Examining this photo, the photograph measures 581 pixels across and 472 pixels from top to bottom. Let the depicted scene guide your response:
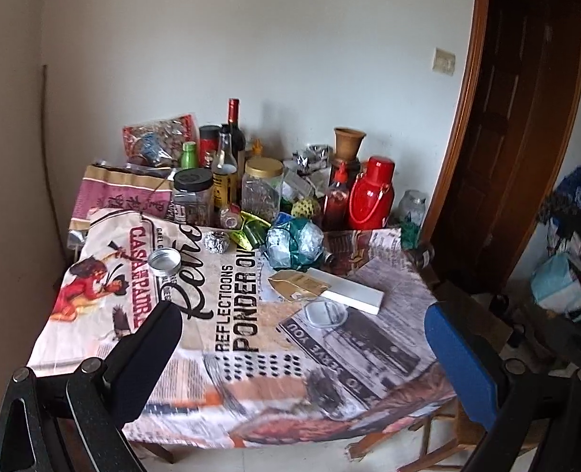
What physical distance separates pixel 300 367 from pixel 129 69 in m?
0.934

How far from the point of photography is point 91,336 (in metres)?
0.393

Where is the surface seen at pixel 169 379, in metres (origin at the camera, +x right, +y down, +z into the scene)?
(-0.179, 0.213, 0.365)

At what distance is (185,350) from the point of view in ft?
1.354

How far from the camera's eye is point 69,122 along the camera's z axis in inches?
29.47

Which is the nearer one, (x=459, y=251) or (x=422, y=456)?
(x=422, y=456)

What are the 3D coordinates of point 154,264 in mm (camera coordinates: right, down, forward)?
(-281, 62, 557)

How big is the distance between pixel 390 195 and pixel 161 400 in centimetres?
62.2

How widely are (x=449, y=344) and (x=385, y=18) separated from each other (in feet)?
3.176

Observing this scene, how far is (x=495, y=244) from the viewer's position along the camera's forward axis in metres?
1.555

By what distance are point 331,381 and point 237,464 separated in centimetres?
76.0

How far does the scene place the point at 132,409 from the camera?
74 millimetres

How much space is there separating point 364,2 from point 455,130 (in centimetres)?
57.3

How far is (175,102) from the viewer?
79.2cm

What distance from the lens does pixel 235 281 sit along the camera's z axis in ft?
1.823

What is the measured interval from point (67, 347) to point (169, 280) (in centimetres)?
24.7

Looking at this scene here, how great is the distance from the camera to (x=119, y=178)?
2.126 feet

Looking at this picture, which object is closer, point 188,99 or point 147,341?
point 147,341

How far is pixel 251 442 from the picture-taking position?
415mm

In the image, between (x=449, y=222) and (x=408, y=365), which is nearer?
(x=408, y=365)

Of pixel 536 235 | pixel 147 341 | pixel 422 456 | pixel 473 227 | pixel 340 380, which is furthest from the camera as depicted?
pixel 473 227

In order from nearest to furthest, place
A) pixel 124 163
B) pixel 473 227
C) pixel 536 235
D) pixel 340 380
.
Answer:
1. pixel 340 380
2. pixel 124 163
3. pixel 536 235
4. pixel 473 227

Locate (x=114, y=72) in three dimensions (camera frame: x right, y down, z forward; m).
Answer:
(-0.573, -0.510, 0.697)
